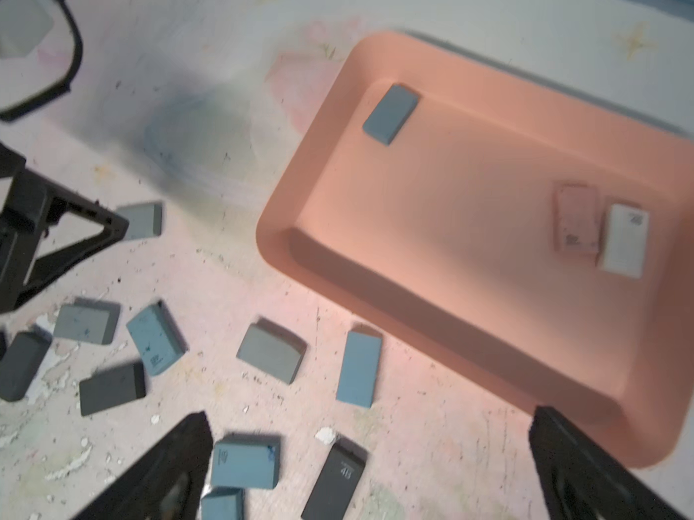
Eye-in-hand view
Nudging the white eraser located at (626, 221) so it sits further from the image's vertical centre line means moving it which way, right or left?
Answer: Right
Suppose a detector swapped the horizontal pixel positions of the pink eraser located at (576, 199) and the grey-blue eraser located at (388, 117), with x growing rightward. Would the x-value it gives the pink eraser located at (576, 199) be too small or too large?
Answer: Too small
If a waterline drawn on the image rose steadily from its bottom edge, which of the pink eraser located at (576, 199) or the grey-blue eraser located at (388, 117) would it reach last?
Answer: The grey-blue eraser
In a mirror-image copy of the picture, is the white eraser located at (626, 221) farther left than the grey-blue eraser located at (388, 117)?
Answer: Yes
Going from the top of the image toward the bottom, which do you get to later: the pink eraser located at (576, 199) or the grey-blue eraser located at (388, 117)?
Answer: The pink eraser
